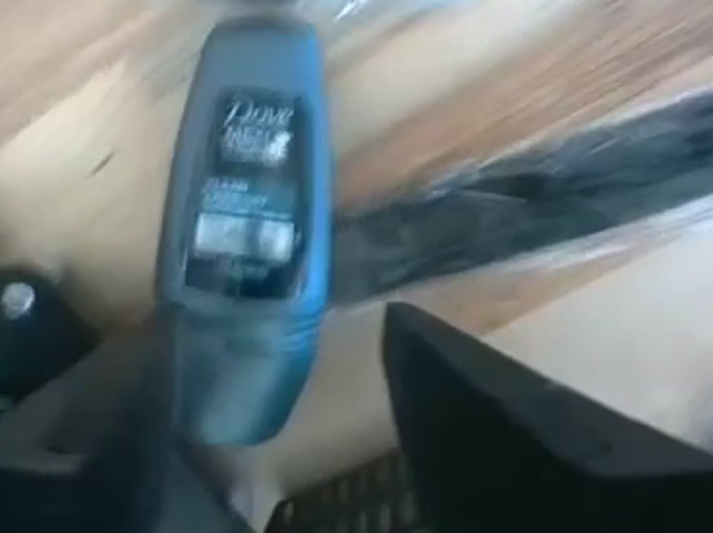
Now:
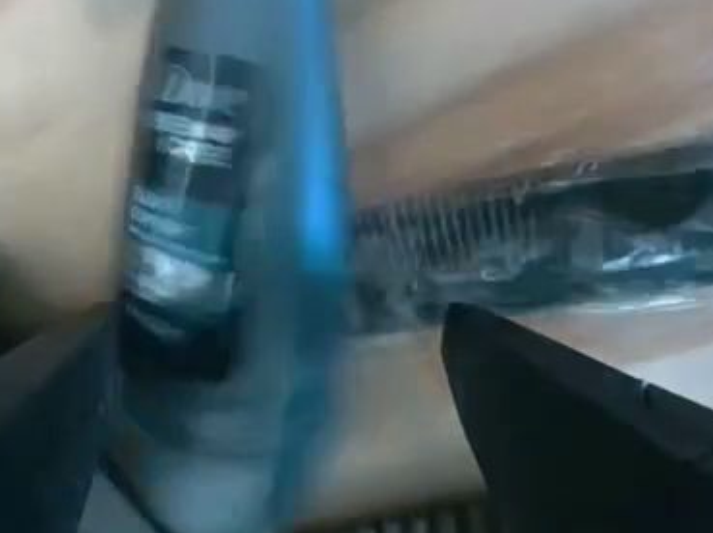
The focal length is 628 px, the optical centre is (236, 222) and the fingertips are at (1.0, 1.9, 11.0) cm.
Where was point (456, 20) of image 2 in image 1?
[380, 86]
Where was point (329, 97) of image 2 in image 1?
[326, 124]
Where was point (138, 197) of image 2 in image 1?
[213, 186]
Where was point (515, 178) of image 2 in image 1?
[432, 180]
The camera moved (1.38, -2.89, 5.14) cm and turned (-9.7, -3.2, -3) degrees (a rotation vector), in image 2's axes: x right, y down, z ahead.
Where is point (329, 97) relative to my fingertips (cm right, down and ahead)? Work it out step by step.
Match in image 1: (326, 124)
Lens distortion: small
Corrected for the turn = (326, 124) rotated by (9.7, 3.2, 3) degrees = (375, 16)
Disparity in y = 16 - 97 = -81 px
Pixels from centre = 16 - 222 = -206 px
Depth = (focal length * move down - pixels from centre * move ahead) / disparity = (628 * (-2.89) - (-206) * 5.14) / (-81) = (-1814.92 - (-1058.84)) / (-81) = -756.08 / (-81) = 9.3 cm
Right of the camera = (x - centre x) * depth / focal length = (329 - 236) * 9.3 / 628 = 1.4 cm
Down from the camera = (y - centre y) * depth / focal length = (97 - 222) * 9.3 / 628 = -1.9 cm
Offset = (right, down, depth) - fingertips = (1.4, -1.9, 9.3) - (1.0, 1.9, 11.0) = (0.4, -3.8, -1.7) cm
Is that point where the fingertips would close? no
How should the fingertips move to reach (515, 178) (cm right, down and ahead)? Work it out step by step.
Match in image 1: (432, 180)
Lens distortion: small
Corrected for the turn = (432, 180) rotated by (9.7, 3.2, 3) degrees = (482, 81)
Disparity in y = 81 - 178 = -97 px
Pixels from centre = 81 - 222 = -141 px
Depth = (focal length * move down - pixels from centre * move ahead) / disparity = (628 * (-2.89) - (-141) * 5.14) / (-97) = (-1814.92 - (-724.74)) / (-97) = -1090.18 / (-97) = 11.2 cm
Right of the camera = (x - centre x) * depth / focal length = (515 - 236) * 11.2 / 628 = 5.0 cm
Down from the camera = (y - centre y) * depth / focal length = (178 - 222) * 11.2 / 628 = -0.8 cm
Offset = (right, down, depth) - fingertips = (5.0, -0.8, 11.2) - (1.0, 1.9, 11.0) = (4.0, -2.7, 0.2) cm
Is that point where the fingertips would close? no
